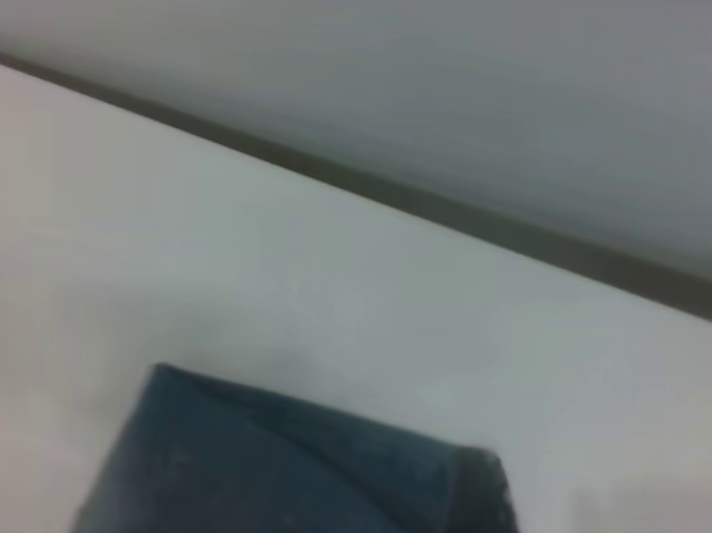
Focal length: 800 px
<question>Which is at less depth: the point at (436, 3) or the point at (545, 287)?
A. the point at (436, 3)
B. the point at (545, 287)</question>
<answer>A</answer>
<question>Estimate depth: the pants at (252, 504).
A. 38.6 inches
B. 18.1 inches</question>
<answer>B</answer>
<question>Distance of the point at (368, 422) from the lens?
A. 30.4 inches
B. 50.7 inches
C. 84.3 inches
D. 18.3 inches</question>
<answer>D</answer>
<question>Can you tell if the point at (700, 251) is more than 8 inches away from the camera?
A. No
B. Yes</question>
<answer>B</answer>
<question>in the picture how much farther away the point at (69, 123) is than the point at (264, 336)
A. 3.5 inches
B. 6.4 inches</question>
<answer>A</answer>
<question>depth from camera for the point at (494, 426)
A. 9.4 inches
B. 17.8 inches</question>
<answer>B</answer>
